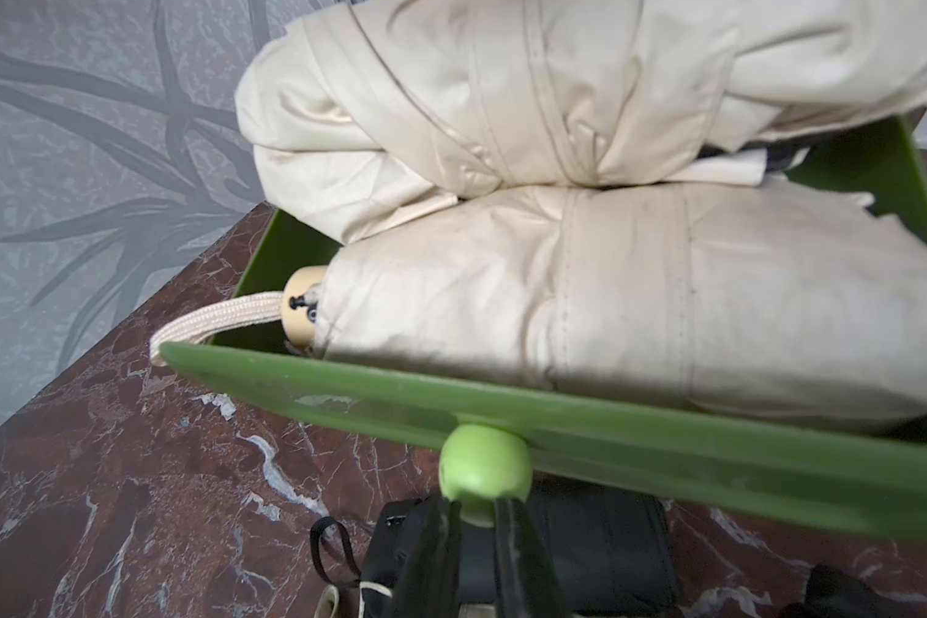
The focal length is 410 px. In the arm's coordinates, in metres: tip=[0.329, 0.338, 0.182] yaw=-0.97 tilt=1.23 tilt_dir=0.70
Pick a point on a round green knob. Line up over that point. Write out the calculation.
Round green knob: at (486, 468)
Where the gripper would land: (476, 513)
Offset right in the image ≈ 0.005 m
Offset up in the image ≈ 0.005 m
Image right, in the arm's axes = (cos(yaw), sin(yaw)) = (cos(-0.97), sin(-0.97)) = (0.565, -0.825)
Image up, in the arm's axes = (-sin(yaw), cos(yaw)) = (0.825, 0.565)
Move = offset right × image right + offset up × image up = 0.005 × (0.565, -0.825) + 0.005 × (0.825, 0.565) = (0.007, -0.001) m
Goal = tip + move = (0.329, 0.338) + (0.007, -0.001) = (0.336, 0.337) m
Distance to move = √(0.007² + (-0.001)²) = 0.007 m
Lined up before moving (within 0.02 m)? 0.007 < 0.02, so yes
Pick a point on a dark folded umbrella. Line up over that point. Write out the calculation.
Dark folded umbrella: at (599, 551)
Where the gripper would land: (476, 513)
Offset right in the image ≈ 0.025 m
Offset up in the image ≈ 0.017 m (measured parallel to the ground, though from here the point appears below the landing spot)
Image right, in the arm's axes = (cos(yaw), sin(yaw)) = (cos(-0.97), sin(-0.97)) = (0.565, -0.825)
Image up, in the arm's axes = (-sin(yaw), cos(yaw)) = (0.825, 0.565)
Move = offset right × image right + offset up × image up = 0.025 × (0.565, -0.825) + 0.017 × (0.825, 0.565) = (0.028, -0.011) m
Goal = tip + move = (0.329, 0.338) + (0.028, -0.011) = (0.357, 0.327) m
Distance to move = √(0.028² + (-0.011)²) = 0.030 m
Lined up before moving (within 0.02 m)? 0.030 ≥ 0.02, so no
